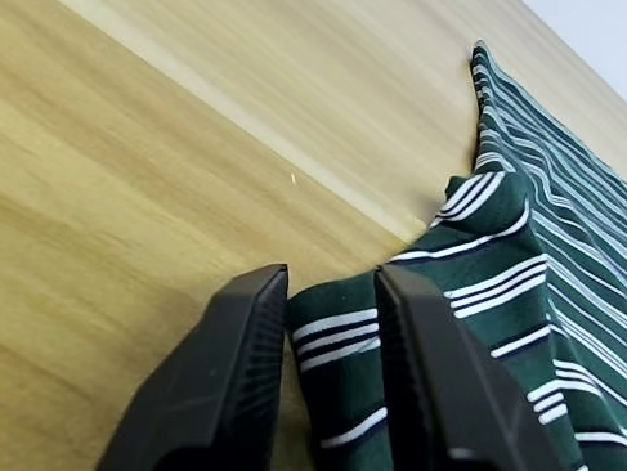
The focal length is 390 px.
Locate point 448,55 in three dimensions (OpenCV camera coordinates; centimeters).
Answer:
(10.0, -13.3, 28.8)

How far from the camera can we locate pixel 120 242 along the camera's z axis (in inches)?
3.46

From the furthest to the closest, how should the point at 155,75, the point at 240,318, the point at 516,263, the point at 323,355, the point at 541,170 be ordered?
the point at 541,170 > the point at 516,263 > the point at 155,75 > the point at 323,355 > the point at 240,318

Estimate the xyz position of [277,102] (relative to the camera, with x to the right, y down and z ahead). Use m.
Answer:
(-0.013, -0.050, 0.145)

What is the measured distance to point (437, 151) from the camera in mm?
196

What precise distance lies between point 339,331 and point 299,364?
1.4cm

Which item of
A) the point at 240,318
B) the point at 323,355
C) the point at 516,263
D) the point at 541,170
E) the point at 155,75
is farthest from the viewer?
the point at 541,170

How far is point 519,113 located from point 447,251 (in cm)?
21.0

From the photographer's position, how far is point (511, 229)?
153mm

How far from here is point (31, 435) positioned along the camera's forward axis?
2.46 inches

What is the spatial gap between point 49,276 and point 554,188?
0.866 feet

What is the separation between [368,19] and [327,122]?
0.12 meters

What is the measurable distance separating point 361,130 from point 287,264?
82 mm

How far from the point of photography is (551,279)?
7.12 inches

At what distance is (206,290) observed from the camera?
93 millimetres

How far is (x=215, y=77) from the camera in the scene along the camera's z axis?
0.438 feet

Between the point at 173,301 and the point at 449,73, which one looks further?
the point at 449,73

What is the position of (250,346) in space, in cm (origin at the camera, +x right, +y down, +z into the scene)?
(-1.0, 1.8, 6.4)

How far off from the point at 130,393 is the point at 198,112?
8.3 centimetres

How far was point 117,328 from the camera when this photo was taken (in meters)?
0.08

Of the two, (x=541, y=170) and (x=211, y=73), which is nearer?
(x=211, y=73)

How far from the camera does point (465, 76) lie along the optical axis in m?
0.28

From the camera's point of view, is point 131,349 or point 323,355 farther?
point 323,355
